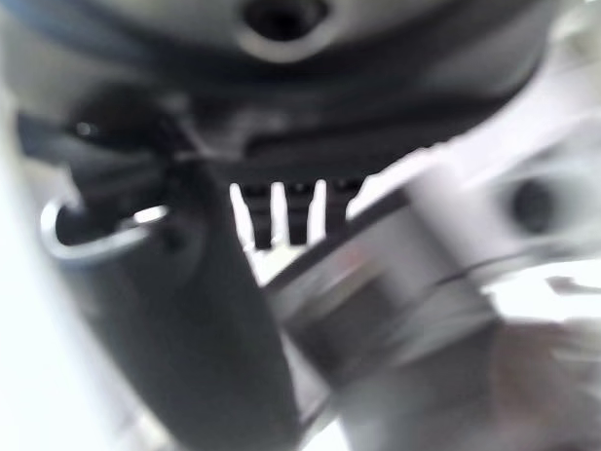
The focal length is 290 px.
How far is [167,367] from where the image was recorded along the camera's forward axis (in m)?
0.066

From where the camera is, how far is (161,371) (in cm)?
6.7

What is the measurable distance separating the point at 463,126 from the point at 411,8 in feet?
0.074

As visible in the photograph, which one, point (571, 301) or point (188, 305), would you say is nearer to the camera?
point (188, 305)

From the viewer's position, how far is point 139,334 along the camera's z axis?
2.46 inches

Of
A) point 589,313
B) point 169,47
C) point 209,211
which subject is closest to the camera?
point 169,47

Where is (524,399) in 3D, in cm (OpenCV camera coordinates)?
(17.4, 13.6, 22.5)

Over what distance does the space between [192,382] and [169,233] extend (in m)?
0.037

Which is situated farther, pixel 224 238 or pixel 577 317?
pixel 577 317

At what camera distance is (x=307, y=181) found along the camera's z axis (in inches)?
2.72

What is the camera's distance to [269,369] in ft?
0.248

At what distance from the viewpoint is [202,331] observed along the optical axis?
2.56 inches

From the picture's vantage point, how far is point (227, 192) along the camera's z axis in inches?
2.57

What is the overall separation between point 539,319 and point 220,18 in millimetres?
332

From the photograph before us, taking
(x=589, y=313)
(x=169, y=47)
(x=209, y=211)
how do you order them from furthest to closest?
(x=589, y=313)
(x=209, y=211)
(x=169, y=47)

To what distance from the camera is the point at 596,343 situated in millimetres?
232

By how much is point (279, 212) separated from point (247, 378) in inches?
3.72

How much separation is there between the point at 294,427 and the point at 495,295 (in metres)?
0.272

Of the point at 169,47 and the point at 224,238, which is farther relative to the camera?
the point at 224,238

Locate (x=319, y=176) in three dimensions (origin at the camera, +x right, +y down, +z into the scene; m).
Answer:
(0.004, -0.011, 0.066)

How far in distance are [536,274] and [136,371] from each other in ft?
1.103

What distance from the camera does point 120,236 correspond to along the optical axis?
0.187 feet

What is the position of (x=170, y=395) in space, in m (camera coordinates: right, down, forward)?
(-0.031, 0.041, 0.070)
